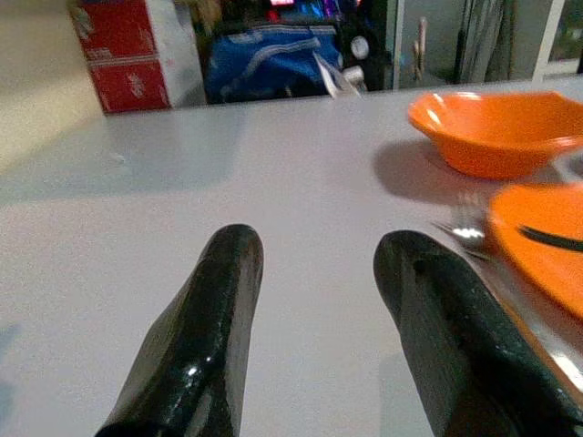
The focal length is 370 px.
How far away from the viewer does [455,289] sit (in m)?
0.069

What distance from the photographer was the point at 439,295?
70 millimetres

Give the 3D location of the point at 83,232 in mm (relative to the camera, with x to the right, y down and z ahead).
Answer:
(-192, 16, 336)

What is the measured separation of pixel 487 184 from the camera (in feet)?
1.110

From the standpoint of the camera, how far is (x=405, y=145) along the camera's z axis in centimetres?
44.3

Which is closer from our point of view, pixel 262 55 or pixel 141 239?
pixel 141 239

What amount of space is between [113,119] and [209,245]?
0.729m

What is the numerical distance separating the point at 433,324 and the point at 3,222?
43.8cm

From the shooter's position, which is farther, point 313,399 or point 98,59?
point 98,59

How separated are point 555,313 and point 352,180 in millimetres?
212

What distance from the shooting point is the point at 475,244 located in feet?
0.846

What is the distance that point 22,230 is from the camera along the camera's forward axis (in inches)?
13.90

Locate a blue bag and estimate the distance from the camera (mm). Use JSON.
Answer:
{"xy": [274, 59], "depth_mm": 752}

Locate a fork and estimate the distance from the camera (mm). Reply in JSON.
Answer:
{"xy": [469, 232], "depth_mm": 272}

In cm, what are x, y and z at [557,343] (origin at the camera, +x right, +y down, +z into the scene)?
(13.1, 6.4, 18.3)

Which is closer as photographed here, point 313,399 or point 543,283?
point 313,399

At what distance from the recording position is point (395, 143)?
45.0cm

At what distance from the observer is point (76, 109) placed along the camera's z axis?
67.7cm

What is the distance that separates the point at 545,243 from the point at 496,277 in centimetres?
5.0
